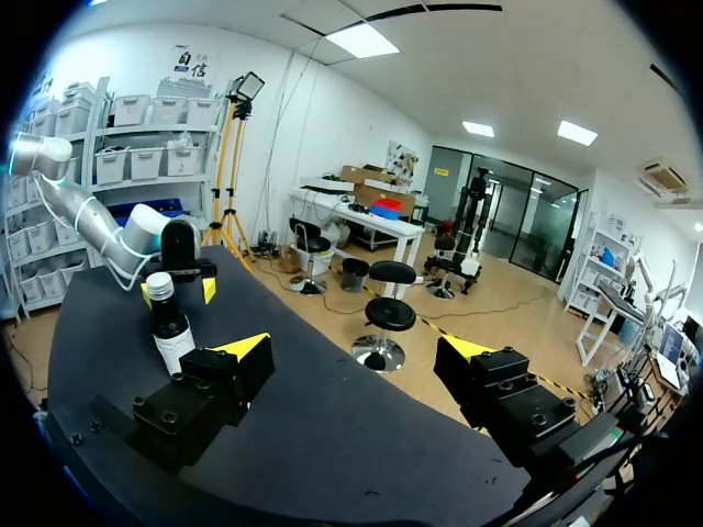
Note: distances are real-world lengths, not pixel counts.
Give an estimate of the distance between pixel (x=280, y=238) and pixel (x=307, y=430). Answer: 279 cm
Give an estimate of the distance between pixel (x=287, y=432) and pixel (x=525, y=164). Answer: 545 cm
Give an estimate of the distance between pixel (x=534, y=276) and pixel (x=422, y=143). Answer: 370 cm
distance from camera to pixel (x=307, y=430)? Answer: 27 cm
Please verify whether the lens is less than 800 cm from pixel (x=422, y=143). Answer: yes
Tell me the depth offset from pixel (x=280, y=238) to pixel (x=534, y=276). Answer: 91 cm
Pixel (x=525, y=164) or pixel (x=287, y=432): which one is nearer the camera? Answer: pixel (x=287, y=432)
